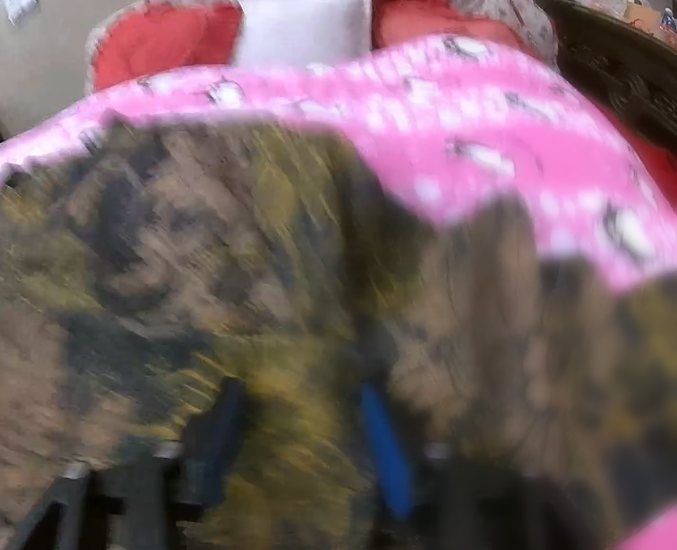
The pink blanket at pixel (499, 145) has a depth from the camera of 17.2 cm.
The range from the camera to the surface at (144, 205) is 13.9 cm.
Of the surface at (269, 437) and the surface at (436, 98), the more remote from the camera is the surface at (436, 98).
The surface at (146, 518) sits 4.2 cm from the camera.
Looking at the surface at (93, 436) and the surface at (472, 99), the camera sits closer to the surface at (93, 436).
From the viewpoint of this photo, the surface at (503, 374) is 8.0 cm away.
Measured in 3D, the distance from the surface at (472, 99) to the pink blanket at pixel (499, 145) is 7.1 cm.
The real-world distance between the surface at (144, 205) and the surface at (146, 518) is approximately 14.2 cm.
